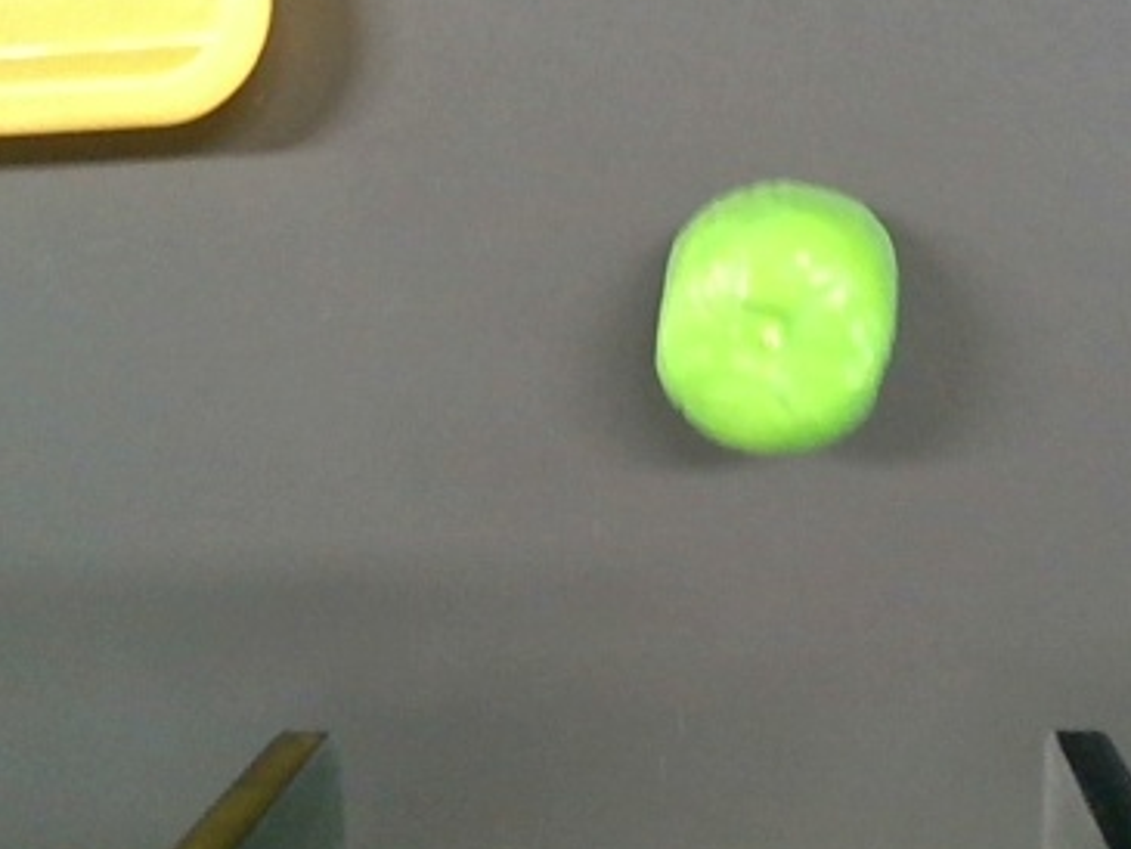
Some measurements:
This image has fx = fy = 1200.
The span of the bright green round apple from edge to edge is 61 mm.
From where the picture was taken, the bright green round apple is about 310 mm away.
